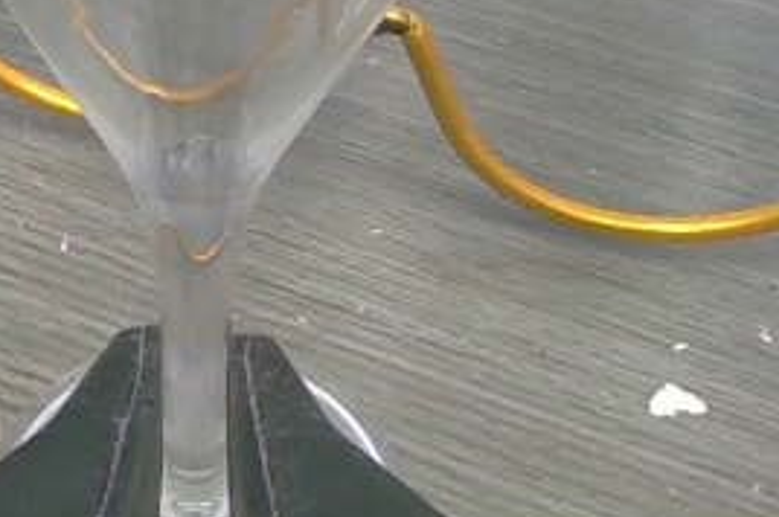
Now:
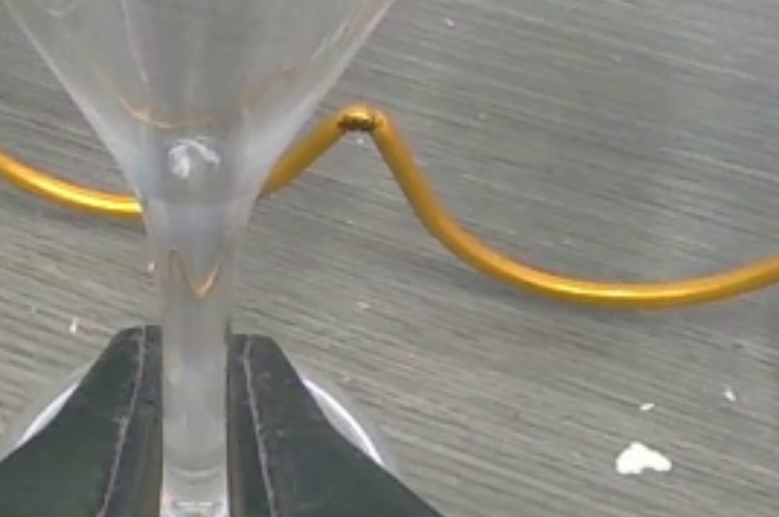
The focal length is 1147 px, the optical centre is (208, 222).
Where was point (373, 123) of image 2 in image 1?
[405, 25]
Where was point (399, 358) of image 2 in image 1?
[417, 288]
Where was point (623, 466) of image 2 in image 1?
[656, 407]
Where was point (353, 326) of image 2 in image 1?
[367, 253]
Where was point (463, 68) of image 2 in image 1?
out of view
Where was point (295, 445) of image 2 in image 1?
on the gripper
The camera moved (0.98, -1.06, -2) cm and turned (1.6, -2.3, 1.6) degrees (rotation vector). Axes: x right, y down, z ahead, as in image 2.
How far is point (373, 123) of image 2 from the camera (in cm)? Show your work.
Match in image 1: (405, 25)
Lens distortion: small
Without the rotation = (405, 25) rotated by (-1.6, 2.3, -1.6) degrees = (447, 50)
Disparity in x = 447 − 373 = 74 px
Pixels from centre = 447 − 208 = 239 px
Depth = (focal length × move right − pixels from centre × move ahead) ÷ disparity = (1147 × 0.98 − 239 × (-2)) ÷ 74 = (1124.06 − (-478)) ÷ 74 = 1602.06 ÷ 74 = 21.6 cm
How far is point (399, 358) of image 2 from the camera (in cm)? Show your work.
Match in image 1: (417, 288)
Lens distortion: small
Without the rotation = (417, 288) rotated by (-1.6, 2.3, -1.6) degrees = (468, 314)
Disparity in x = 468 − 399 = 69 px
Pixels from centre = 468 − 208 = 260 px
Depth = (focal length × move right − pixels from centre × move ahead) ÷ disparity = (1147 × 0.98 − 260 × (-2)) ÷ 69 = (1124.06 − (-520)) ÷ 69 = 1644.06 ÷ 69 = 23.8 cm
